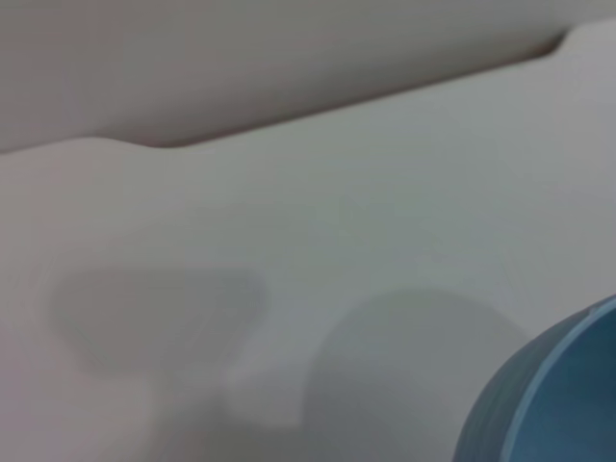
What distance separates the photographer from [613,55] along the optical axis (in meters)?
0.471

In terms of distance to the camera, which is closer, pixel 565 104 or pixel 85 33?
pixel 85 33

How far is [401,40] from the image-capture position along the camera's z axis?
1.368ft

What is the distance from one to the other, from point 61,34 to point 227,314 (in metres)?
0.166

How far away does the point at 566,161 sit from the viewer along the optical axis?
397mm

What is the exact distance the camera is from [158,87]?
0.361 metres

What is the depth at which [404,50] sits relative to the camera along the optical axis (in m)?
0.428

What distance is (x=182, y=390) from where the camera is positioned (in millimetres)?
293

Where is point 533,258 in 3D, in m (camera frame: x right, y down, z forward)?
(0.139, 0.015, 0.354)

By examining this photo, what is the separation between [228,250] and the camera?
33.5cm

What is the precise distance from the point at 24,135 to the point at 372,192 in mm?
211

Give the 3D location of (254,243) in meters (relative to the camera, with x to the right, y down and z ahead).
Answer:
(-0.027, 0.006, 0.340)

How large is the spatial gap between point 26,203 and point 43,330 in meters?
0.078

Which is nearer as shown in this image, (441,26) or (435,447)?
(435,447)

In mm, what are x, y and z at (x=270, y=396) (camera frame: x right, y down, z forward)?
(-15, 82, 296)

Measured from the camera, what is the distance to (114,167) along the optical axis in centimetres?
35.5

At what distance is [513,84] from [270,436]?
0.308 meters

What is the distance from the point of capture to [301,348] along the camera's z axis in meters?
0.310

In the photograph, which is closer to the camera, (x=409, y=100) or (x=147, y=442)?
(x=147, y=442)

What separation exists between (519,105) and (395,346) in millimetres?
215

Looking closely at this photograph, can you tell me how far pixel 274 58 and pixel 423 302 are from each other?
18.2 cm
